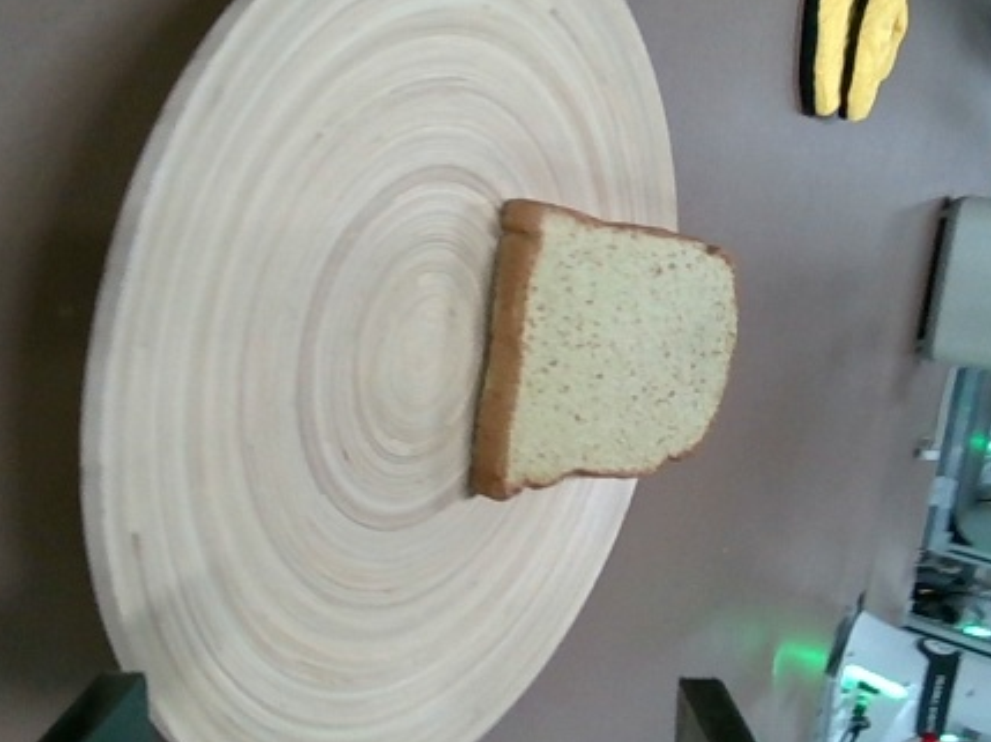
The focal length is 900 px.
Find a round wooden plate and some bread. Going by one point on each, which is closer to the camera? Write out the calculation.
Round wooden plate: pixel (333, 613), depth ≈ 29.6 cm
Bread: pixel (615, 313), depth ≈ 37.1 cm
Comparison: 29.6 < 37.1
Closer: round wooden plate
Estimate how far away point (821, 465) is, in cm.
94.5
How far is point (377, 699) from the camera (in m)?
0.309
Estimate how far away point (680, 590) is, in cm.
63.7
